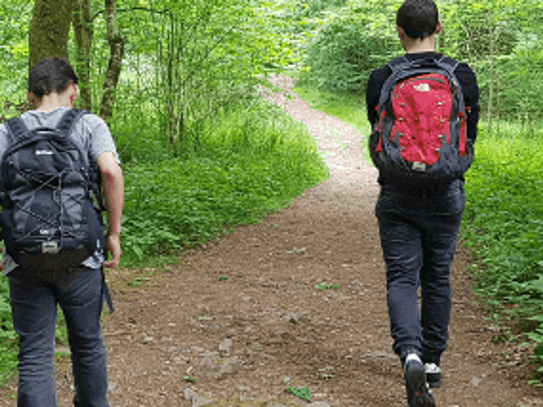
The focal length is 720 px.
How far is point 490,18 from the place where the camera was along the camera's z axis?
20.4 metres

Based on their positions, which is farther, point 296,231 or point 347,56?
point 347,56

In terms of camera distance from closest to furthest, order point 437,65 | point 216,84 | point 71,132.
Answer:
1. point 71,132
2. point 437,65
3. point 216,84

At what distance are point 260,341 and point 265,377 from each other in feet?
2.35

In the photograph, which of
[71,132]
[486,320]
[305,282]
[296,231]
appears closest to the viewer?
[71,132]

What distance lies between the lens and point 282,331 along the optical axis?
17.9ft

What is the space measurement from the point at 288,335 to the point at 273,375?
0.82 meters

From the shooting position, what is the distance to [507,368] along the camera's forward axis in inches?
190

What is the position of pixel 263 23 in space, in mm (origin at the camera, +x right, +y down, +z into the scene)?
(-192, -3742, 15032)

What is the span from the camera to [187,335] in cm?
535

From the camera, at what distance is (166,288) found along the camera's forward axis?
669 centimetres

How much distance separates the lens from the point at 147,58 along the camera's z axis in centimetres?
1632

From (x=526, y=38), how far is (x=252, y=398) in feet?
62.9

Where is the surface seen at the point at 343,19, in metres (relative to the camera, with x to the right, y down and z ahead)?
(2.32, -6.11, 24.41)

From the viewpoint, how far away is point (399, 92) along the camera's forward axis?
4.02m

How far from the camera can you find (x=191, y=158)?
13.6 metres

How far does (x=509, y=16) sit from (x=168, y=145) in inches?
415

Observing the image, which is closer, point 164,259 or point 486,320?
point 486,320

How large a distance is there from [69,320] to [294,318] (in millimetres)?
2855

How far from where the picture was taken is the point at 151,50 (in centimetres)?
1364

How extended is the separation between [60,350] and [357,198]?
27.3ft

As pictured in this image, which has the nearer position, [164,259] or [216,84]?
[164,259]

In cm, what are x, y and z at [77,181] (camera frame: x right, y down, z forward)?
(-82, -9, 298)
